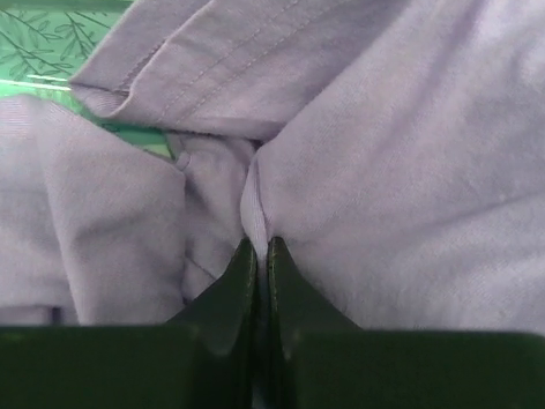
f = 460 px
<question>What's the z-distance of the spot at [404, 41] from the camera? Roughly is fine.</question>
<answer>I'd estimate 5 inches.</answer>
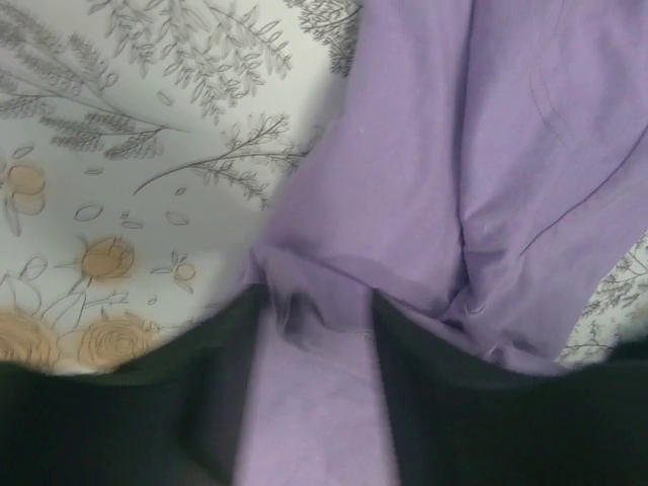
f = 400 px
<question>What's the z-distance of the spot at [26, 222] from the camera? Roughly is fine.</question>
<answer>I'd estimate 5 inches.</answer>
